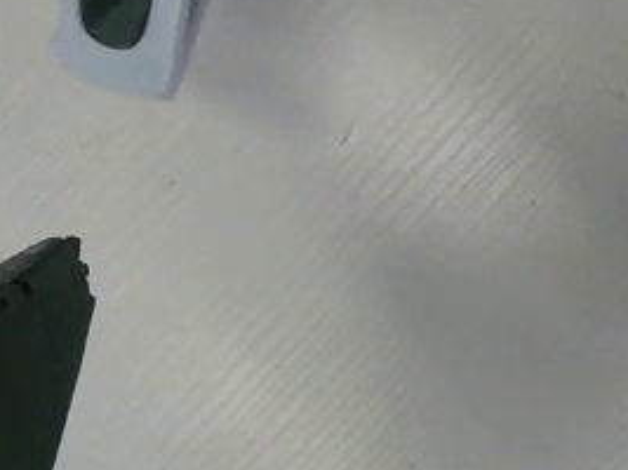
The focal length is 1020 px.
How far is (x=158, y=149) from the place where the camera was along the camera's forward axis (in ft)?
1.051

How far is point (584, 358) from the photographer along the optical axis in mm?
289

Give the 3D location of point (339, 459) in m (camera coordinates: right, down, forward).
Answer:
(0.008, 0.066, 0.309)

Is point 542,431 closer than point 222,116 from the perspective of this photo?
Yes

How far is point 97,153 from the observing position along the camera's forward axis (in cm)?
32.6

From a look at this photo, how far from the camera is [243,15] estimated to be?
31.1cm

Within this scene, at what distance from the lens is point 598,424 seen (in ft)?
0.948

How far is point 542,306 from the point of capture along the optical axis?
292 millimetres

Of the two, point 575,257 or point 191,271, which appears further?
point 191,271

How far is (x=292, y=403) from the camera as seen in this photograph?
0.312 metres

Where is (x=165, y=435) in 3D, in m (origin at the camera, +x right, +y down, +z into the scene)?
(-0.045, 0.061, 0.323)

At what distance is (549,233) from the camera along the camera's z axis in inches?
11.42

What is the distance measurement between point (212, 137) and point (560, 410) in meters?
0.132

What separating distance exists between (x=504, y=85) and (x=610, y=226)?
5.1 centimetres

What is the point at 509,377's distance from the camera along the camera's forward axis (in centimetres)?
29.5

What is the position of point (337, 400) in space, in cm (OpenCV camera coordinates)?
(0.8, 4.9, 30.9)

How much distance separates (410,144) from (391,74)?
0.022 meters

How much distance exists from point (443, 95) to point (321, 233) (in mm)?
55

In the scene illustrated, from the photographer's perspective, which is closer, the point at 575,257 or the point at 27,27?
the point at 575,257

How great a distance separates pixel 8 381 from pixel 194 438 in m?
0.204

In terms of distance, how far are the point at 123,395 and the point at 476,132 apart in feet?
0.448
